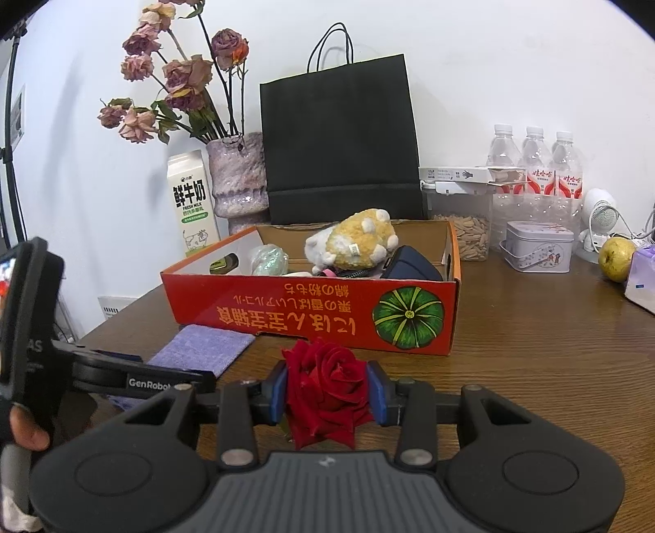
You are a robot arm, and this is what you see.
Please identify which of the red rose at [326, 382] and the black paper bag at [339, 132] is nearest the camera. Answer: the red rose
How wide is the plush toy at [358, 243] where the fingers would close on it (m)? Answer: 0.051 meters
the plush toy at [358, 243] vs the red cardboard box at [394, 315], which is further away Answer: the plush toy
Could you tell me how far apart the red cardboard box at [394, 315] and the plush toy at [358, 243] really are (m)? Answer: 0.085 meters
